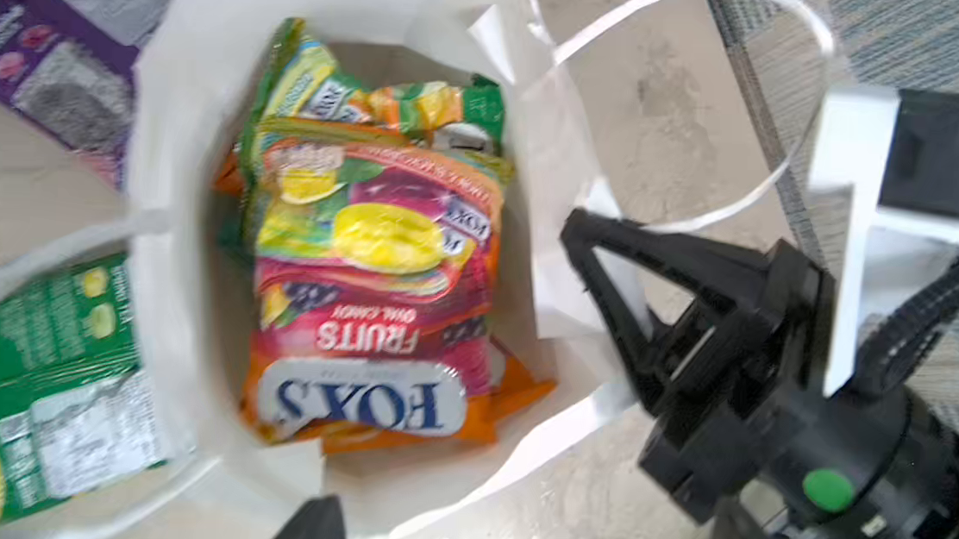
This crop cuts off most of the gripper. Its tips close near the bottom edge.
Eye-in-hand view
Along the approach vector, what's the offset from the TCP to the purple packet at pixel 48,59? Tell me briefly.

Still 31.0 cm.

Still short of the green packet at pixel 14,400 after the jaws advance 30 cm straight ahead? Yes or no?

no

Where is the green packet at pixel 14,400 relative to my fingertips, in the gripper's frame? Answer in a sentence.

The gripper should go 28.1 cm to the left, 15.2 cm down and 18.5 cm forward.

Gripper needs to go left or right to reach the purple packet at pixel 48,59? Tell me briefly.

Left, that's it.

